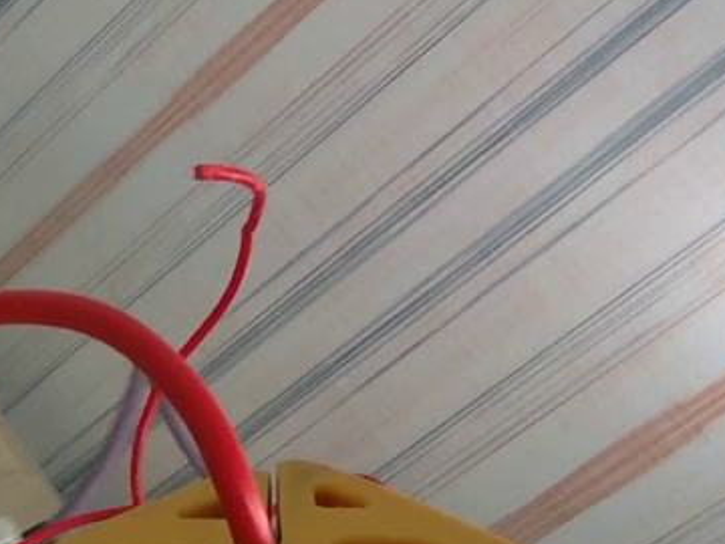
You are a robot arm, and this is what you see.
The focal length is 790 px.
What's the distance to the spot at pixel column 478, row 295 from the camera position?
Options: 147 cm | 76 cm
76 cm

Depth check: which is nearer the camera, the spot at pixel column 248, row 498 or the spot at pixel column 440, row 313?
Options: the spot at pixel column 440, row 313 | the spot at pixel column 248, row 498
the spot at pixel column 248, row 498

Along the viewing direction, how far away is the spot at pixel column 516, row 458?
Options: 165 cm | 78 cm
78 cm

